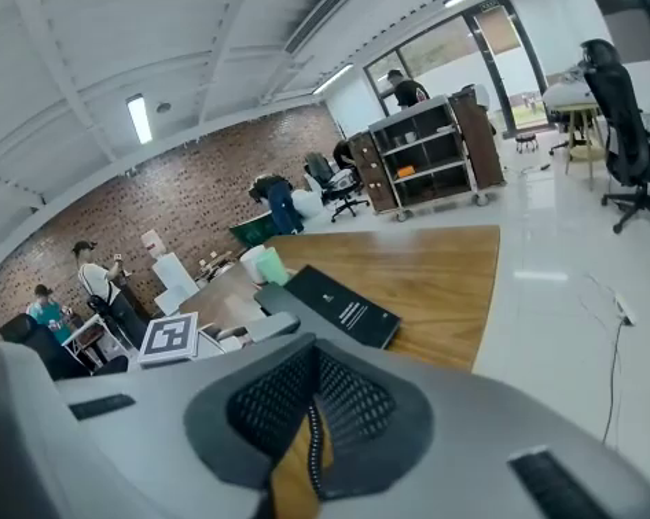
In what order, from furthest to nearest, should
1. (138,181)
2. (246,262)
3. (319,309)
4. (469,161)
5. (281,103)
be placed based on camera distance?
(281,103), (138,181), (469,161), (246,262), (319,309)

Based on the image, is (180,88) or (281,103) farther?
(281,103)

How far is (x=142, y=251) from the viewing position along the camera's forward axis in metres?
2.57

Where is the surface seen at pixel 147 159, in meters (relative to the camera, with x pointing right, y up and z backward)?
(-2.842, 1.523, -2.432)

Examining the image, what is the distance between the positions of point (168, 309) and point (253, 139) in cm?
332.5

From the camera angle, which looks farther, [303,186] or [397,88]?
[303,186]

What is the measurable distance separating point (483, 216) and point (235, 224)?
3.53 m

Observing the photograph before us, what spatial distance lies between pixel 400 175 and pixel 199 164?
3.19 meters

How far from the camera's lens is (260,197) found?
2.62 meters

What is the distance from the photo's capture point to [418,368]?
0.249 ft

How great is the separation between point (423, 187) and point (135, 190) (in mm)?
4045

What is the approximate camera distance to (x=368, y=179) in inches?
74.12

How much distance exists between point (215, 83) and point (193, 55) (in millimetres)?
500

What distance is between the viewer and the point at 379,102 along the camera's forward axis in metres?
3.40

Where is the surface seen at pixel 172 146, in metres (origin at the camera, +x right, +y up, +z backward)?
(-2.510, 1.807, -2.598)

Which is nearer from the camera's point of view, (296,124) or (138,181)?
(138,181)

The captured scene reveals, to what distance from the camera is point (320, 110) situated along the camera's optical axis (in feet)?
13.73

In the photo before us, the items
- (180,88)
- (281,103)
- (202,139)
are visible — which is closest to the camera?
(180,88)

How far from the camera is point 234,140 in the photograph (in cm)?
324.3

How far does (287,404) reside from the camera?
8.4 centimetres

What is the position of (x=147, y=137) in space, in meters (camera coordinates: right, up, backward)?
(-2.310, 1.522, -1.884)

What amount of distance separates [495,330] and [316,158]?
9.127ft

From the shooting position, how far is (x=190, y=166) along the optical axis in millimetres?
2863
